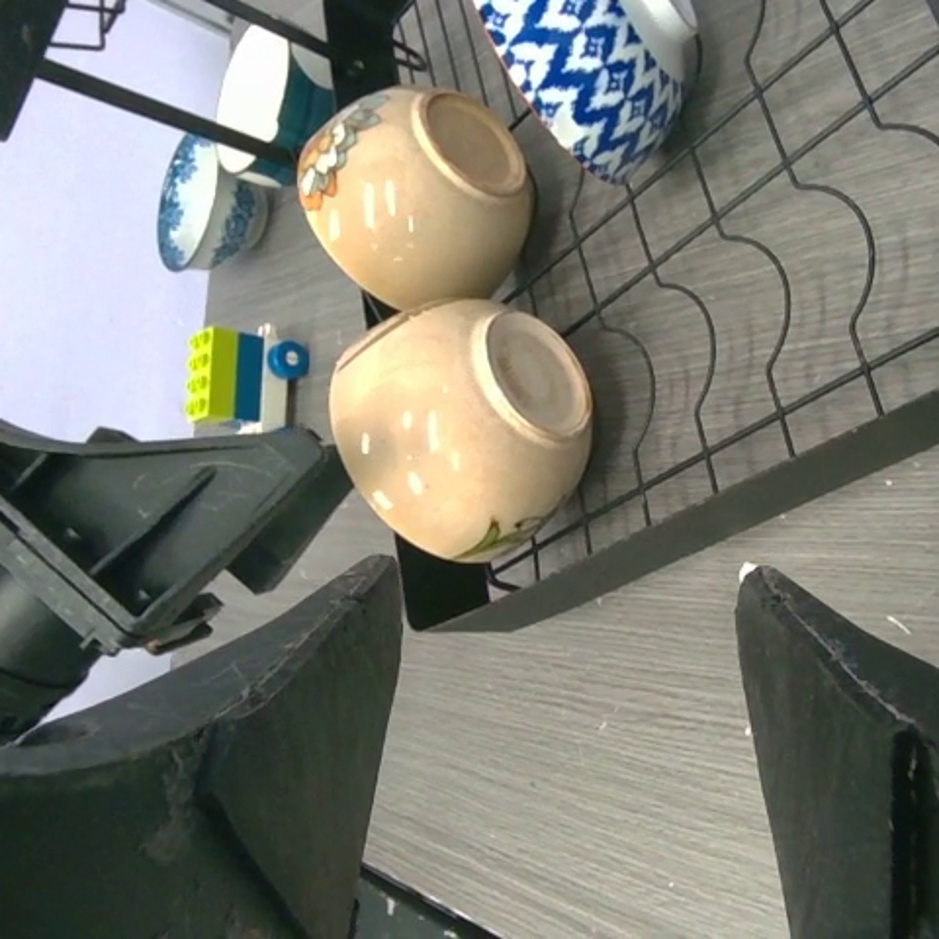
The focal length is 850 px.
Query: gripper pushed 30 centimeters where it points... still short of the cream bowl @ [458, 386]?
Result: no
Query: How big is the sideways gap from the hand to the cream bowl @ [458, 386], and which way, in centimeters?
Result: 4.4 to the left
